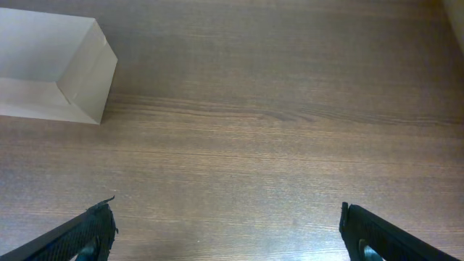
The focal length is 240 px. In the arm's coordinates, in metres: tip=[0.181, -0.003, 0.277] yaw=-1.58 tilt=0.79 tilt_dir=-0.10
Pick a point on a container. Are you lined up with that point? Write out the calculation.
Container: pixel (53, 67)
Where the gripper would land if lowered straight down: (213, 217)
Error right in the picture ≈ -0.209 m
Error up in the picture ≈ 0.174 m
Picture right, in the arm's axes = (cos(yaw), sin(yaw)) = (cos(-1.58), sin(-1.58)) = (-0.009, -1.000)
Picture up, in the arm's axes = (-sin(yaw), cos(yaw)) = (1.000, -0.009)
Move = error right · picture right + error up · picture up = -0.209 · (-0.009, -1.000) + 0.174 · (1.000, -0.009) = (0.176, 0.207) m
New position = tip + move = (0.181, -0.003) + (0.176, 0.207) = (0.357, 0.204) m
Distance to move = √(0.176² + 0.207²) = 0.272 m
Lined up (within 0.02 m)? 0.272 ≥ 0.02, so no
